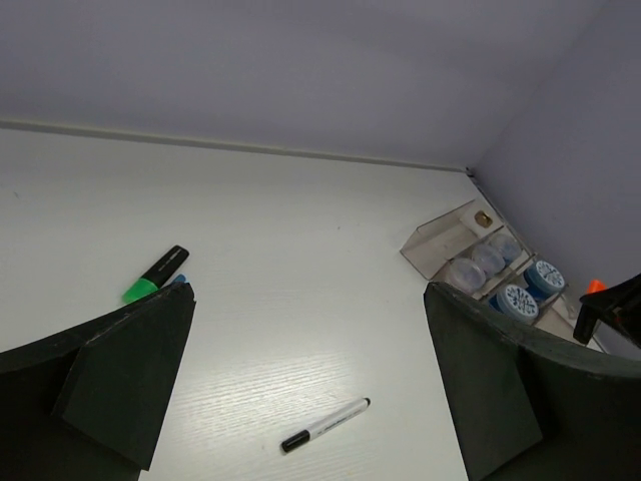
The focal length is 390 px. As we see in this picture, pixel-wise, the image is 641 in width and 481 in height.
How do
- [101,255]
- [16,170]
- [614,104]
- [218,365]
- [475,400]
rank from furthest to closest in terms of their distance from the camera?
1. [614,104]
2. [16,170]
3. [101,255]
4. [218,365]
5. [475,400]

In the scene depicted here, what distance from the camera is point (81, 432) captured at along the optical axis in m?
0.083

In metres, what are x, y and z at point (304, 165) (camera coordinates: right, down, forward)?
(-0.036, -0.158, 0.770)

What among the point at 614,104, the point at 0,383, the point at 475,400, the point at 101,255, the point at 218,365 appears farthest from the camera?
the point at 614,104

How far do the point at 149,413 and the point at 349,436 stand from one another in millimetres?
386

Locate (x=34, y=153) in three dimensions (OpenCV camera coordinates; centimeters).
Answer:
(-41.1, -13.2, 55.2)

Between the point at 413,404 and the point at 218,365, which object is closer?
the point at 218,365

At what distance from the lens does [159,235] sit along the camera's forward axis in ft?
1.756

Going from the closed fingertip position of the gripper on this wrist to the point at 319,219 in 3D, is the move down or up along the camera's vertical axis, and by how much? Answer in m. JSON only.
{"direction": "up", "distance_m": 0.062}

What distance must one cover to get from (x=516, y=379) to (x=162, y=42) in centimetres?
67.4

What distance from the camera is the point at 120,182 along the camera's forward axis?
572 millimetres

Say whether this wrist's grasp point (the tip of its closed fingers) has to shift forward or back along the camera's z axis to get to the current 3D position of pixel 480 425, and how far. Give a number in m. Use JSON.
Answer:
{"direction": "back", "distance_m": 0.048}

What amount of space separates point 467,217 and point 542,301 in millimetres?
225

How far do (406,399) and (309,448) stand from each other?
151 millimetres

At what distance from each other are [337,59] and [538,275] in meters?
0.525

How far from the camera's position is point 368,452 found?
1.464 ft

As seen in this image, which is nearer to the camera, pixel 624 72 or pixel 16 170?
pixel 16 170

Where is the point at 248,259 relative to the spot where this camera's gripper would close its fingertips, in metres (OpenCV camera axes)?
(-0.102, 0.002, 0.418)

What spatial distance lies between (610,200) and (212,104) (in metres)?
0.789

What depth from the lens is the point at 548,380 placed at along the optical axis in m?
0.070

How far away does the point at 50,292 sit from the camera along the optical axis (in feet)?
1.417

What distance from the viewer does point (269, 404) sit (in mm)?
441

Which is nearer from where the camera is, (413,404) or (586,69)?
(413,404)

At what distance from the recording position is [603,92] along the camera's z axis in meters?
0.781

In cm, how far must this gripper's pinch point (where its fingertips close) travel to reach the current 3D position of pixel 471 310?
6.2

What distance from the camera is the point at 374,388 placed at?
19.84 inches

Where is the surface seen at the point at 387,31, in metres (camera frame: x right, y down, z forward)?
(0.112, -0.378, 0.685)
